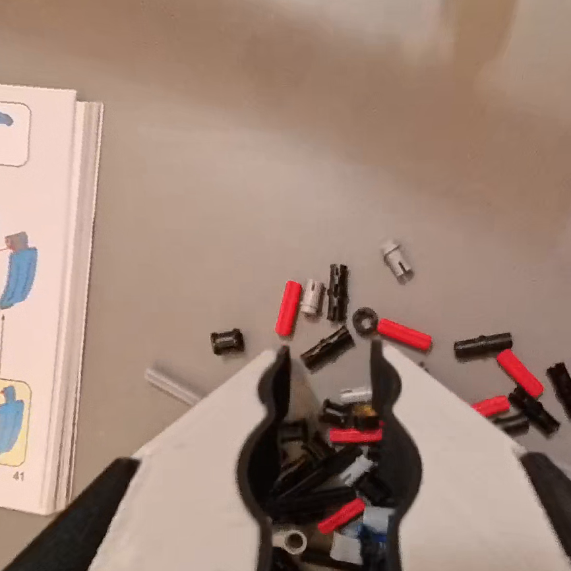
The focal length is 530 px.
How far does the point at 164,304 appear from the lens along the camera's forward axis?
0.171 meters

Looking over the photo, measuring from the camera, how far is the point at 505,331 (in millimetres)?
149

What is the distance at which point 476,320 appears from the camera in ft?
0.496

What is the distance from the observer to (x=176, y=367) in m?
0.168

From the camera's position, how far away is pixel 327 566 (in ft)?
0.477

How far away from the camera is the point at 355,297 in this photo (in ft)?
0.523

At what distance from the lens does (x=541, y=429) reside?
14.3cm

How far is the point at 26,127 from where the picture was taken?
18.3 cm

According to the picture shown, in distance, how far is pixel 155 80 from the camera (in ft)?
0.589
